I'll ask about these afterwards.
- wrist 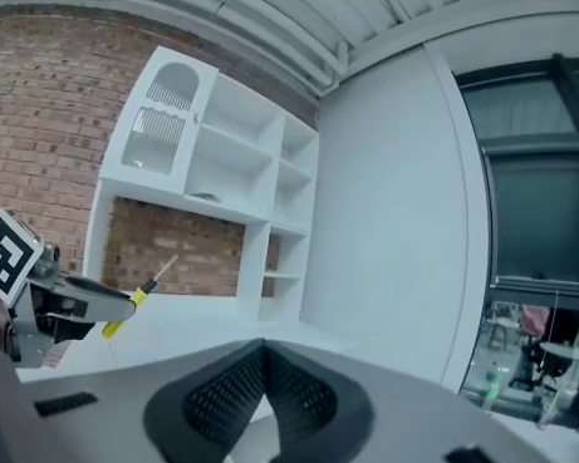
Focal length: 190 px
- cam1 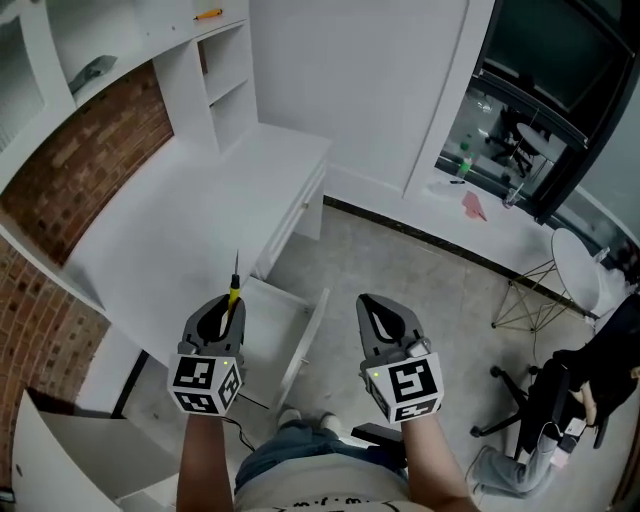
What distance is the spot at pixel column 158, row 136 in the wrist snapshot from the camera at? The depth of the spot at pixel column 158, row 136 in the wrist snapshot is 648 millimetres.
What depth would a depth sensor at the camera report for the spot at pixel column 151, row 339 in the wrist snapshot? By my estimate, the spot at pixel column 151, row 339 in the wrist snapshot is 481 millimetres from the camera.
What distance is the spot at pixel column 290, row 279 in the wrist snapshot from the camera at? The photo places the spot at pixel column 290, row 279 in the wrist snapshot at a depth of 1062 millimetres.
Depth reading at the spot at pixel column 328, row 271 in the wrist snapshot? The spot at pixel column 328, row 271 in the wrist snapshot sits 1233 millimetres from the camera.
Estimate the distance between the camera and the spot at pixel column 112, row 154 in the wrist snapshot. The camera depth at the spot at pixel column 112, row 154 in the wrist snapshot is 460 millimetres.
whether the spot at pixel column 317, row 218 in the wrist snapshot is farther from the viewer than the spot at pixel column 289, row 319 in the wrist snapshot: Yes.
